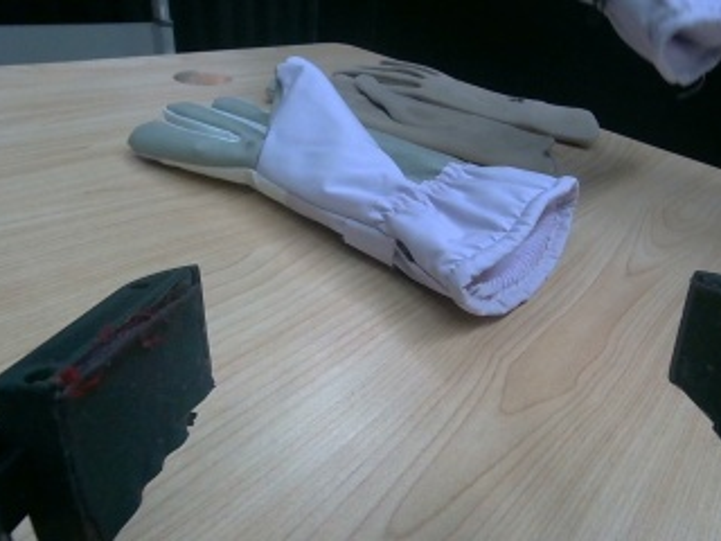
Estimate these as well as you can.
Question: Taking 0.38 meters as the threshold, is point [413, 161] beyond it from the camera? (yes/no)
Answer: No

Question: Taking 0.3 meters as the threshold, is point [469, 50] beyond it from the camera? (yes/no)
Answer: Yes

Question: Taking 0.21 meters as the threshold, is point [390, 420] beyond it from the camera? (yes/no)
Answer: No

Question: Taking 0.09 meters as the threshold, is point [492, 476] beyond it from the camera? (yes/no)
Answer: Yes

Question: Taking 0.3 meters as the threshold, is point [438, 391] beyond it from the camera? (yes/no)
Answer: No

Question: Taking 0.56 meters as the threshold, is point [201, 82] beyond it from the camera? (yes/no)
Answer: No

